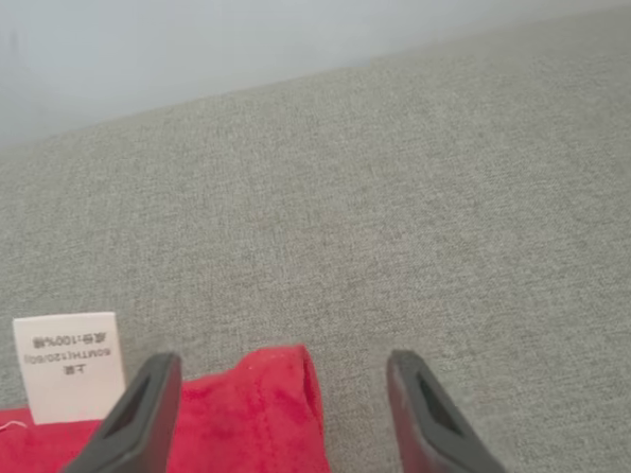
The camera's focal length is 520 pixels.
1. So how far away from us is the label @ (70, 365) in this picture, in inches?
5.1 in
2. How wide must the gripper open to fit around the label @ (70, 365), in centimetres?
2.4 cm
